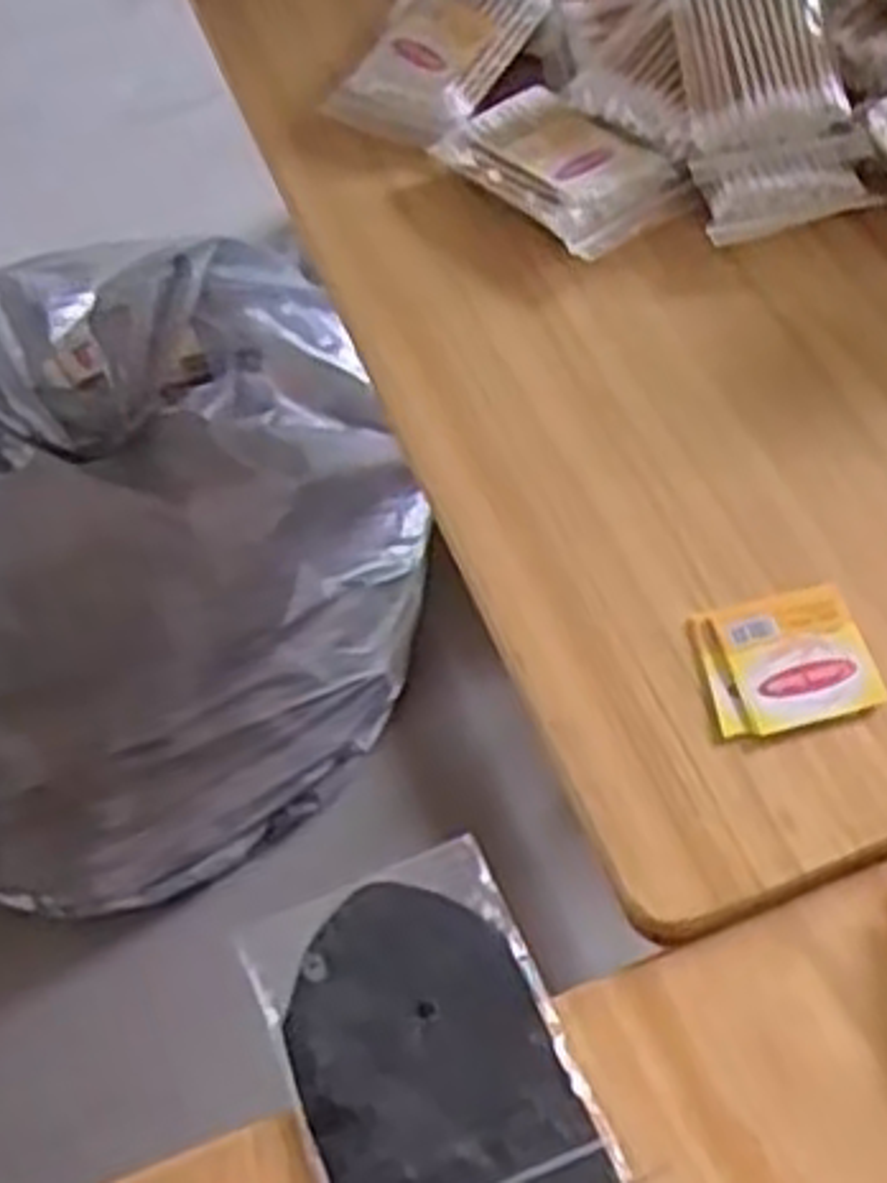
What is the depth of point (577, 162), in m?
0.54
